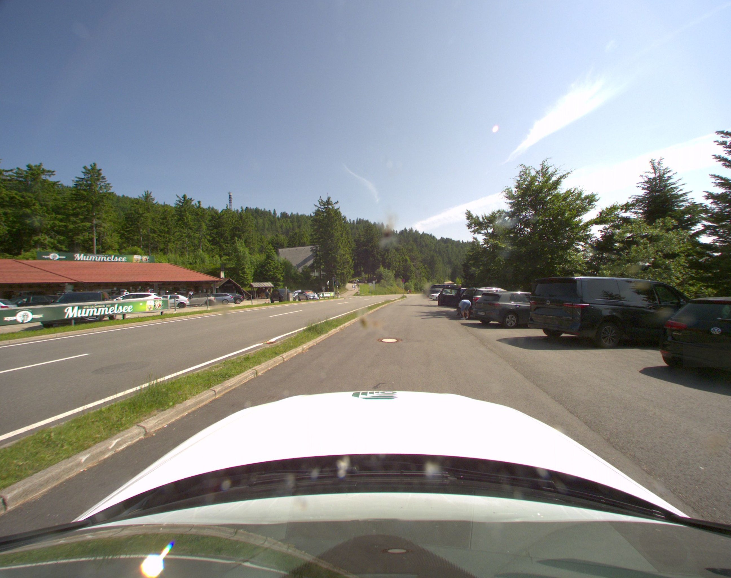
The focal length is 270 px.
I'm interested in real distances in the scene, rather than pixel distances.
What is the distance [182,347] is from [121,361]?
1.42 m

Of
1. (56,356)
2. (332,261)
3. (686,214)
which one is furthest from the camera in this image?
(332,261)

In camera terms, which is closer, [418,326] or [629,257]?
[418,326]

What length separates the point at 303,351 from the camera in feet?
22.2

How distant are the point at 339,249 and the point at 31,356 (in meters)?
52.5

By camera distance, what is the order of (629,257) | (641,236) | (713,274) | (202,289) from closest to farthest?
1. (713,274)
2. (629,257)
3. (641,236)
4. (202,289)

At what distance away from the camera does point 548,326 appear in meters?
7.96

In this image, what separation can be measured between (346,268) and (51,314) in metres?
51.2

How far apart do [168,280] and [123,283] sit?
5157 millimetres

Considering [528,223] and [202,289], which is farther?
[202,289]

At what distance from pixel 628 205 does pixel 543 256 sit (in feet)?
16.4

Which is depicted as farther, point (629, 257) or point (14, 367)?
point (629, 257)

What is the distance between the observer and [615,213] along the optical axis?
16.3m

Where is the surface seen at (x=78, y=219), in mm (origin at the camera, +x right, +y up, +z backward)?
(-57009, 13090, -53442)

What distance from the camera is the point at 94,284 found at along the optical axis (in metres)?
33.3

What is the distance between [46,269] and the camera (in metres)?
32.3

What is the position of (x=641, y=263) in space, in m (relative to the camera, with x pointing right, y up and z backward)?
(13.08, 1.15, -13.23)

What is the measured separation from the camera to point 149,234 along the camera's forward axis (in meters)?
69.9

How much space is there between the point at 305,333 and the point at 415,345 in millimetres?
3383

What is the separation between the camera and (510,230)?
19.2m

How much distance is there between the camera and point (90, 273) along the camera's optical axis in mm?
33999

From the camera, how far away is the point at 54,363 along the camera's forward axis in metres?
5.67

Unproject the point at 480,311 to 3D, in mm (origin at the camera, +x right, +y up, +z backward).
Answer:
(4568, -980, -11396)
